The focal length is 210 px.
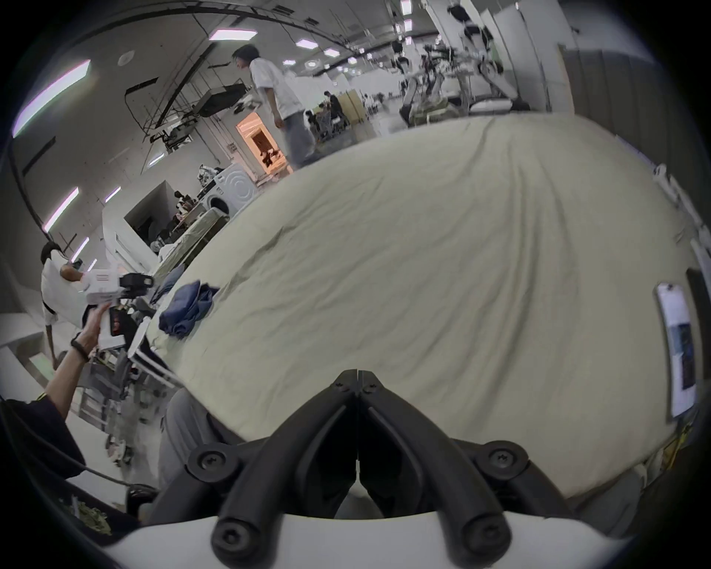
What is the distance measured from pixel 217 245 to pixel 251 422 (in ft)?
2.850

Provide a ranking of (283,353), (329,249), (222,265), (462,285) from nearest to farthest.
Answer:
(462,285)
(283,353)
(329,249)
(222,265)

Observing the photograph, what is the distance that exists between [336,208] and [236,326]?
31.4cm

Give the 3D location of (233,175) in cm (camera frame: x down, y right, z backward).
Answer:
(-152.2, -168.7, -235.1)

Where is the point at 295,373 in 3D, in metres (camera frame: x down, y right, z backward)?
(0.097, -0.065, -0.212)

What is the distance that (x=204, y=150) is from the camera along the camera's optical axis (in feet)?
17.516

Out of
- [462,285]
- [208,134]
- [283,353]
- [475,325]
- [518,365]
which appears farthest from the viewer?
[208,134]

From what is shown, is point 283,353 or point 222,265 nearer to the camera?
point 283,353

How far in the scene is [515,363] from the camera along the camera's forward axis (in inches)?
5.09

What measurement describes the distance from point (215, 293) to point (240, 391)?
306 mm

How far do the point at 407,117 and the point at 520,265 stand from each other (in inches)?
154.26

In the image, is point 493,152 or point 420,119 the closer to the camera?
point 493,152

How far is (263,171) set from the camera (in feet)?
22.513

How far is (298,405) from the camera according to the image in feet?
0.606

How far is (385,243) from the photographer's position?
291 millimetres

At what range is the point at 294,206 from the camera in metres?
0.599

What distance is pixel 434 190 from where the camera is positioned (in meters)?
0.331

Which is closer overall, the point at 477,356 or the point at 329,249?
the point at 477,356

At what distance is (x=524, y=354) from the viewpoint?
129mm

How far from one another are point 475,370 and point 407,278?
12.5 cm

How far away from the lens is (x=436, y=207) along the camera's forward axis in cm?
29.8

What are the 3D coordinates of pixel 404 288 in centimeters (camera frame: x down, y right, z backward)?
(0.4, 5.4, -22.8)

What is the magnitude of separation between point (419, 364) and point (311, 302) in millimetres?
163
